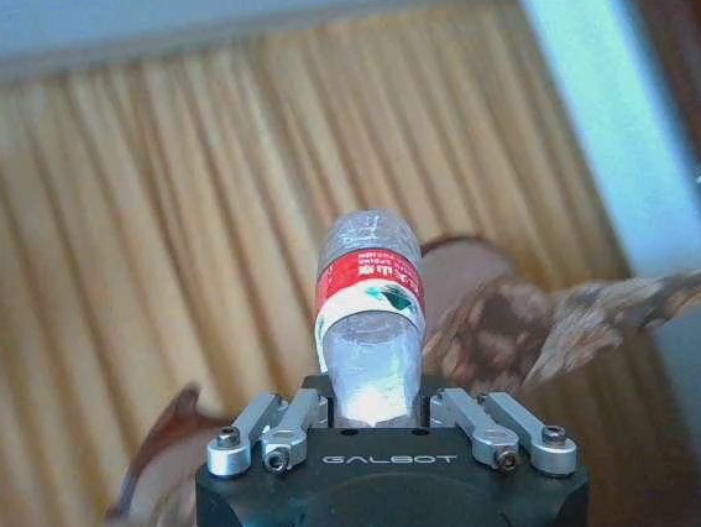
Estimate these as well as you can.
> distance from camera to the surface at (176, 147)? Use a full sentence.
The surface at (176, 147) sits 1815 mm from the camera.
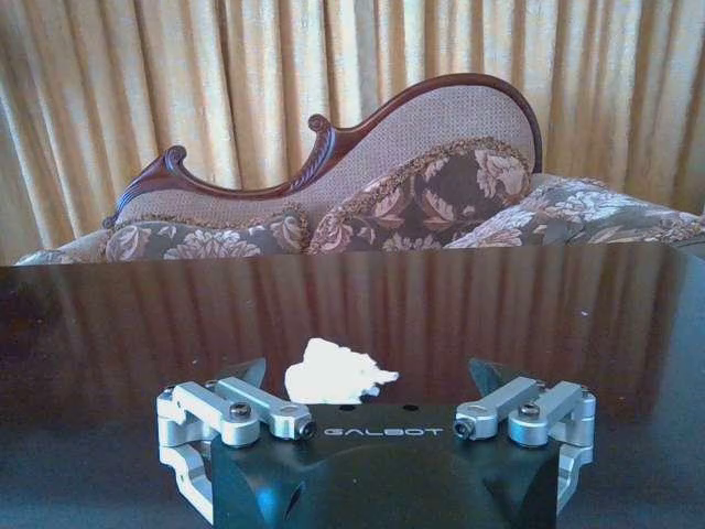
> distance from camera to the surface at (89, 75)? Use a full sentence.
The surface at (89, 75) sits 2062 mm from the camera.
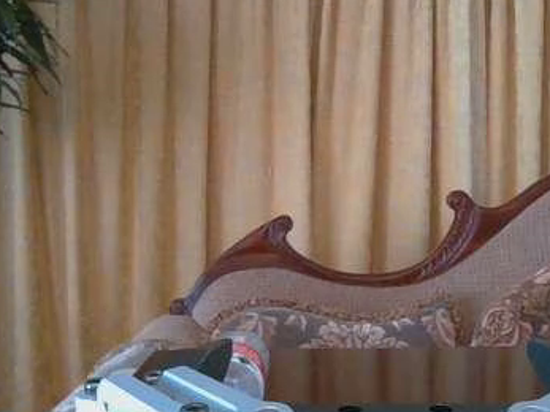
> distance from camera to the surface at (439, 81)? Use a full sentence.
The surface at (439, 81) sits 2425 mm from the camera.
